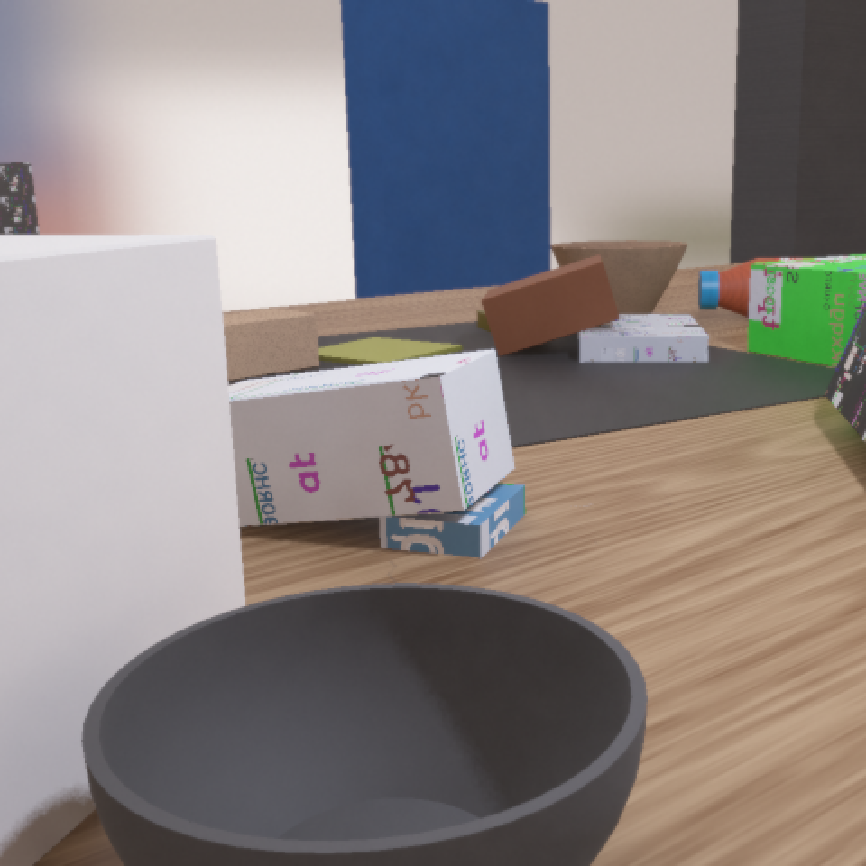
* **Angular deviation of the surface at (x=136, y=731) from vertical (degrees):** 12
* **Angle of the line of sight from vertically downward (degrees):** 77
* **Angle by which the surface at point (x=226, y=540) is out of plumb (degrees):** 0
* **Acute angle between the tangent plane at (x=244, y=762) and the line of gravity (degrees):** 39
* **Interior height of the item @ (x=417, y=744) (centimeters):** 3.3
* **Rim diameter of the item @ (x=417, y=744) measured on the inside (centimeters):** 7.8
